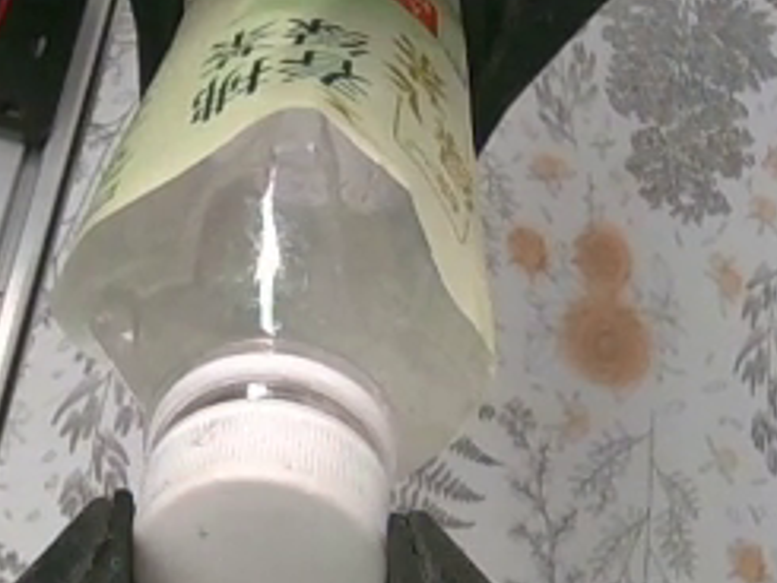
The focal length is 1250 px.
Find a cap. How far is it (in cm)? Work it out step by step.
Position in the image: (267, 492)
Edges: (134, 529), (385, 529)
Size in the image = 385 − 134 = 251 px
Actual size ≈ 2.7 cm
Depth = focal length × actual size / size in the image = 1250 × 2.7 / 251 = 13.4 cm
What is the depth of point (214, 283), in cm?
16.3
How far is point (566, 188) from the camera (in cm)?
59.9
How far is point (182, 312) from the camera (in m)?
0.165
